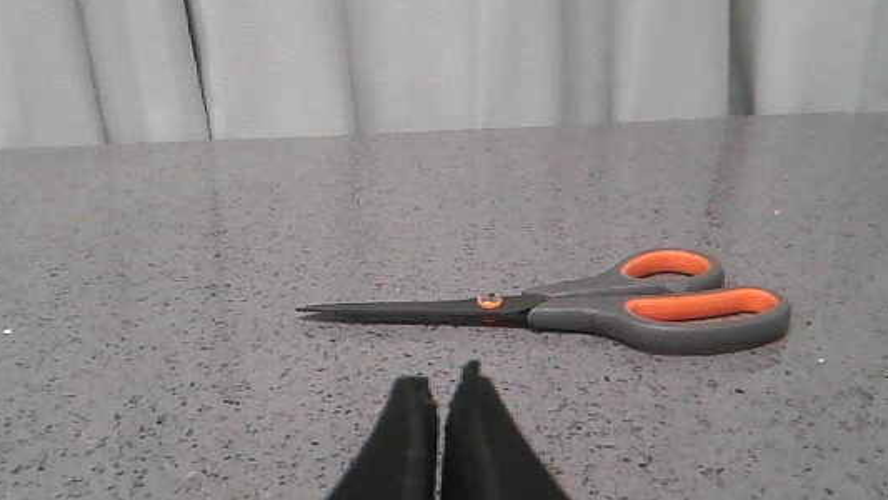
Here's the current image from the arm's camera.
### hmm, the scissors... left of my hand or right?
Right.

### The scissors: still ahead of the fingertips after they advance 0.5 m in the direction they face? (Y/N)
N.

